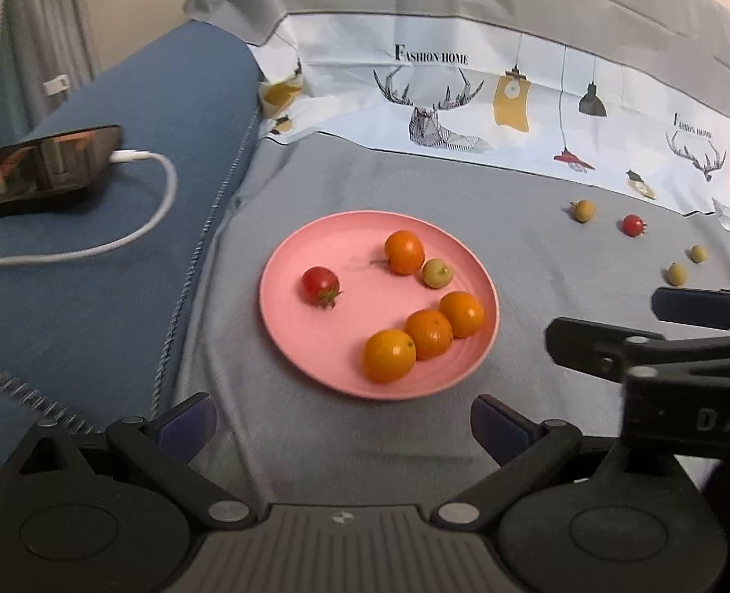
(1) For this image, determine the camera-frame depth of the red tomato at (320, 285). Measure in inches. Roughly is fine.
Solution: 13 inches.
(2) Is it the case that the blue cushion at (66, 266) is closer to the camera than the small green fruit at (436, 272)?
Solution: Yes.
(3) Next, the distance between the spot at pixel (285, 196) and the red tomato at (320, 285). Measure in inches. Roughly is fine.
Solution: 6 inches.
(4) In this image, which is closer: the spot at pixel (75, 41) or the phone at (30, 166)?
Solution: The phone at (30, 166).
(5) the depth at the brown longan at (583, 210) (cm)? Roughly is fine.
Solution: 45 centimeters.
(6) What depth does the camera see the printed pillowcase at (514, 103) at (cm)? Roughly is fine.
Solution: 59 centimeters.
